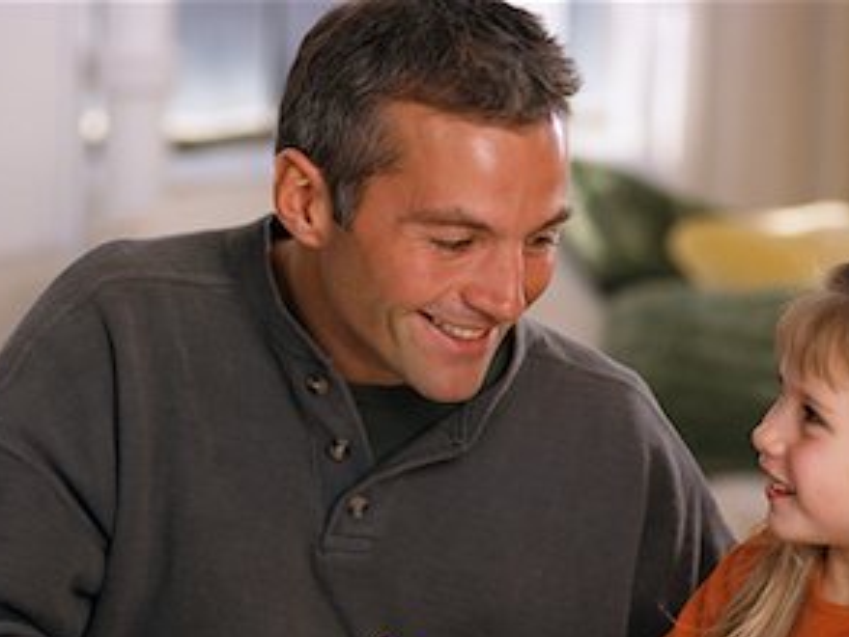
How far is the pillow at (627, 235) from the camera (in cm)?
720.2
